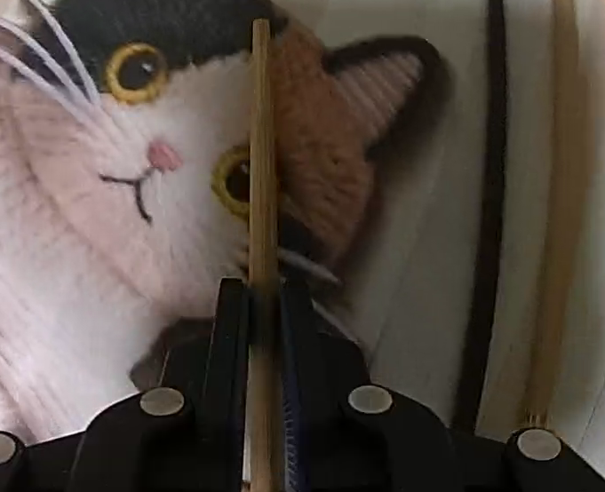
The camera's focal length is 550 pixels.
what depth is the point at (454,11) at
About 14.1 centimetres.
What depth would a depth sensor at the camera report for the point at (238,421)?
The depth is 8.1 centimetres.
How far from the camera would you say the point at (60,82) is?
Estimated at 12.3 centimetres.
Check whether the distance from the camera to the point at (202,488) exceeds 12 centimetres.
no
